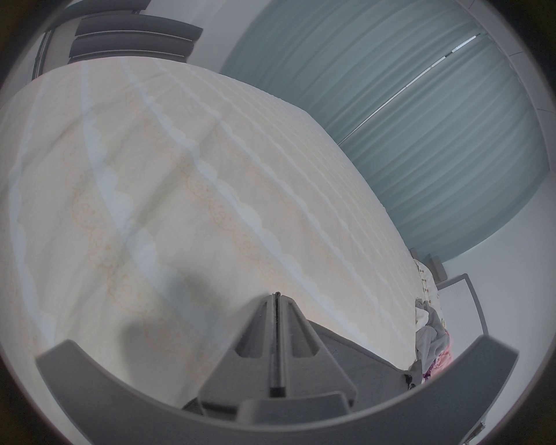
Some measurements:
Give me the range from the camera to point 175,230.
=> I'd estimate 8.4 centimetres.
How far away from the viewer does point 312,245 sit?
=> That's 16.7 centimetres.
Estimate, in the real 3D scene, the distance from point 307,243 to point 174,298.
=> The distance is about 13.3 centimetres.
